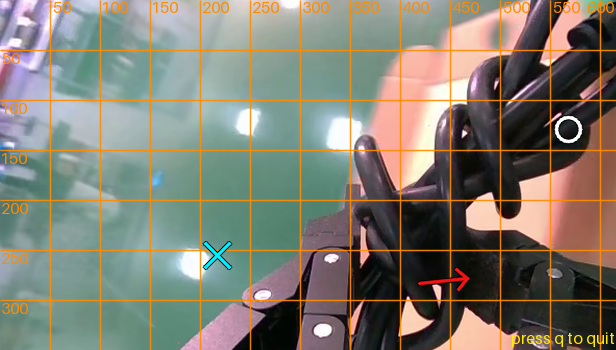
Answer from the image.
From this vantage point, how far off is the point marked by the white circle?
As far as I can tell, the point marked by the white circle is 12.5 centimetres from the camera.
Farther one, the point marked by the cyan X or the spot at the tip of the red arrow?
Ranking the point marked by the cyan X and the spot at the tip of the red arrow by depth, the farther comes out as the point marked by the cyan X.
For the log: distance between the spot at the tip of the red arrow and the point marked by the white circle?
Straight-line distance, the spot at the tip of the red arrow to the point marked by the white circle: 5.4 centimetres.
